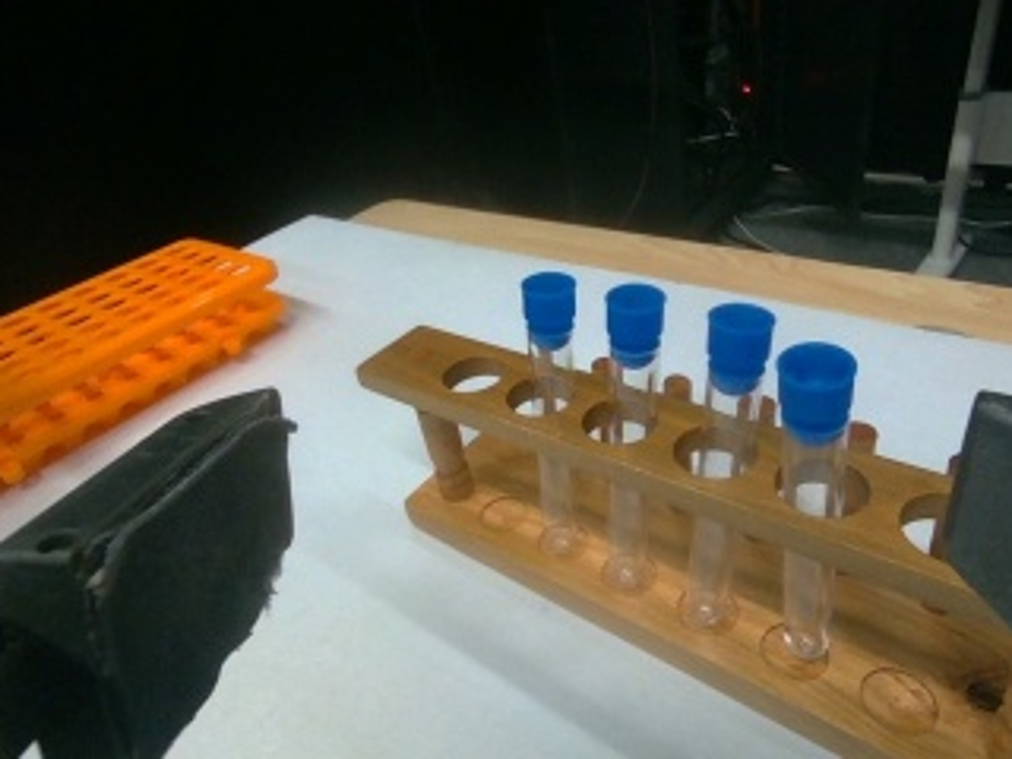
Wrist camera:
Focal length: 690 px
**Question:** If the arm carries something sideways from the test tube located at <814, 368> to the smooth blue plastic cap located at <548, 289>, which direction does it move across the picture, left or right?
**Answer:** left

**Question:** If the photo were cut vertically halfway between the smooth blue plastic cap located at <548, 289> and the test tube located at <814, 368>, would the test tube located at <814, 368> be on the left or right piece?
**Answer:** right

